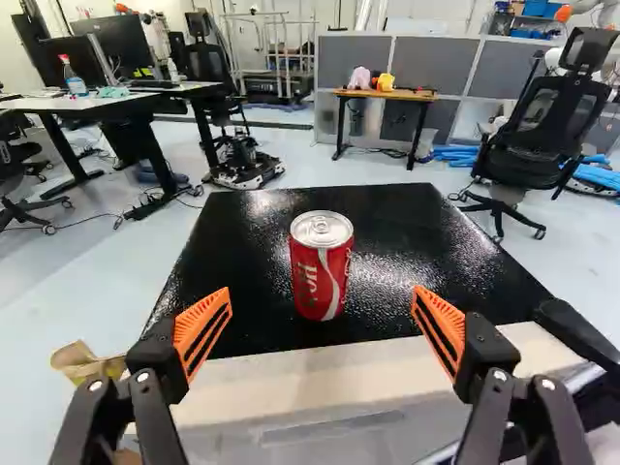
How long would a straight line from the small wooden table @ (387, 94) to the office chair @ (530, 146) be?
Approximately 1.34 meters.
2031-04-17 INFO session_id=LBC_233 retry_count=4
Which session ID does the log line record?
LBC_233
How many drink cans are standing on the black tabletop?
One
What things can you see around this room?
There is a red drink can on a black-topped table, orange gripper fingers, desks, monitors, office chairs and grey partition panels.
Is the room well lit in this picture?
Yes, the room is brightly lit, and light reflects off the shiny black surface.
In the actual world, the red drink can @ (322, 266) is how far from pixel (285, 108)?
Approximately 5.60 meters.
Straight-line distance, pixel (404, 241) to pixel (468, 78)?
Approximately 3.10 meters.
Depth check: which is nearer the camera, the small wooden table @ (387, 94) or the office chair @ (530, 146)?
The office chair.
